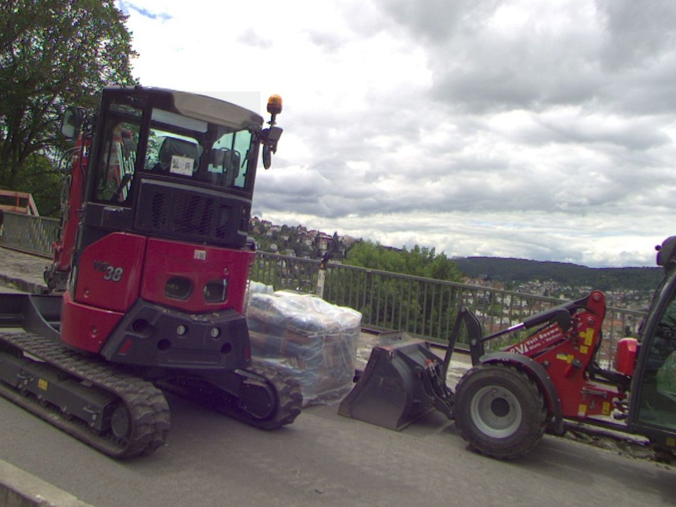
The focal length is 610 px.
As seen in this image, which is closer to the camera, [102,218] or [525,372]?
[102,218]

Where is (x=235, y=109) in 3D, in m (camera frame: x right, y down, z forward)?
(-0.77, -1.03, 4.50)

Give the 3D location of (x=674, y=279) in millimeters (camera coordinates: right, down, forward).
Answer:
(2988, 222, 5746)

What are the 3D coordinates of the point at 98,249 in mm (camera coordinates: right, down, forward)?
(-1769, -29, 4392)

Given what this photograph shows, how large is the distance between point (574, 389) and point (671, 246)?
1440 millimetres

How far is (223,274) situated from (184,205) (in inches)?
22.4

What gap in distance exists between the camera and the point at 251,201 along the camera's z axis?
184 inches

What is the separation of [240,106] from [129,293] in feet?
5.07

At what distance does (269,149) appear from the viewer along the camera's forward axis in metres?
4.92

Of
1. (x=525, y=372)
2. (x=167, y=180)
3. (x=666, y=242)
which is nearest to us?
(x=167, y=180)

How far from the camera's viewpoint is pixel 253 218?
4723 mm

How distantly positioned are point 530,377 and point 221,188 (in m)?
2.98

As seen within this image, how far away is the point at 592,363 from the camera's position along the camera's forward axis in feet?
18.1

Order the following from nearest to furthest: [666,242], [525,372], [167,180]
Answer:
[167,180] → [666,242] → [525,372]

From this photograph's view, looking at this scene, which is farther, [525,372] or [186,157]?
[525,372]

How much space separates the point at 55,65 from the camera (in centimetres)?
2502

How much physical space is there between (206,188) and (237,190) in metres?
0.29

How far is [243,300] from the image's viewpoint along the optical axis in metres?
4.85

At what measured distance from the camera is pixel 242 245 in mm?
4723

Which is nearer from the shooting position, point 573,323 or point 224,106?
point 224,106

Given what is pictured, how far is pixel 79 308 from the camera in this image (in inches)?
173

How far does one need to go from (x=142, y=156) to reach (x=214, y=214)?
658mm

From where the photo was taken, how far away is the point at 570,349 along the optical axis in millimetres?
5550
